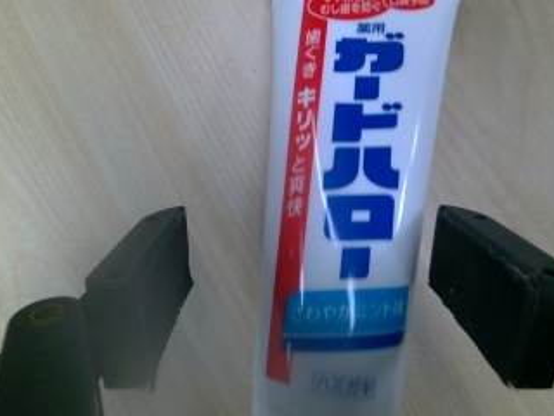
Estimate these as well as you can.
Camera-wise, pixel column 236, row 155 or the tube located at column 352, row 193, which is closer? The tube located at column 352, row 193
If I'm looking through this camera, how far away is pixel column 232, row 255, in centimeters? 12.8 cm
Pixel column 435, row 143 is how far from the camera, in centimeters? 12.8 cm
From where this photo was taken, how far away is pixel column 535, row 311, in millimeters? 65 mm
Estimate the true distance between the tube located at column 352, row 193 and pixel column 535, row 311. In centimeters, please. 4.5 cm
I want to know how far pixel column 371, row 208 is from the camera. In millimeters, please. 95 mm
